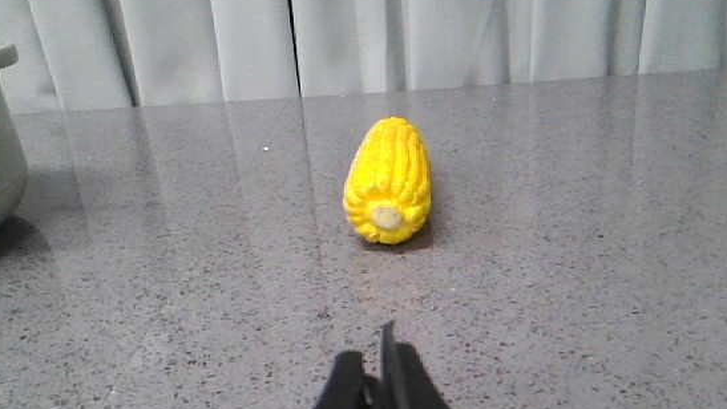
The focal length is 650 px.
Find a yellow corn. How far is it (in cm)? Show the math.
Pixel: (388, 182)
Opposite edges: (347, 180), (429, 180)
Size in pixels = 429 - 347 = 82 px
Actual size: about 4.8 cm
Distance from the camera = focal length * actual size / size in pixels = 650 * 4.8 / 82 = 38.0 cm
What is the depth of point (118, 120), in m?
0.726
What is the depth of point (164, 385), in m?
0.277
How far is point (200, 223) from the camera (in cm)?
43.7
